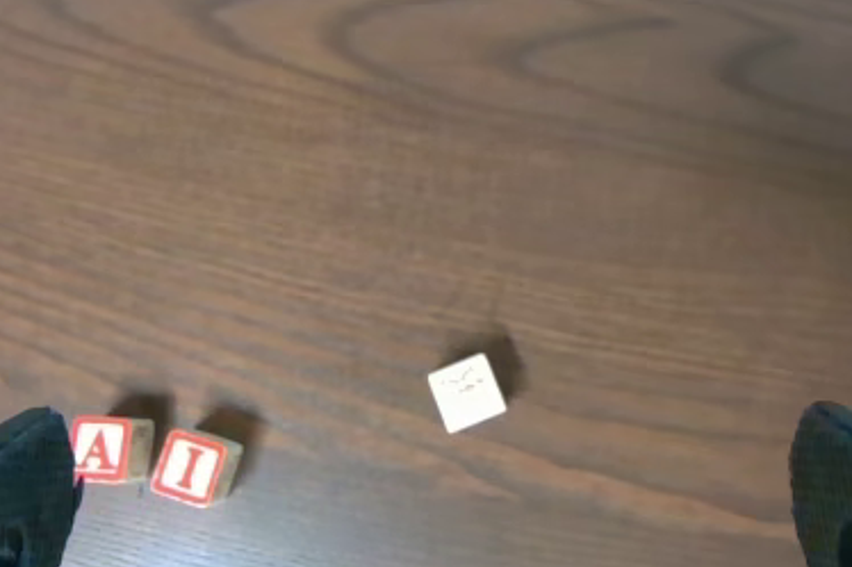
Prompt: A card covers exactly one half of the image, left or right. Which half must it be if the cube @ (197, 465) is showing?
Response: Right

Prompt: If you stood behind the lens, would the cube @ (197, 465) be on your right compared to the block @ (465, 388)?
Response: No

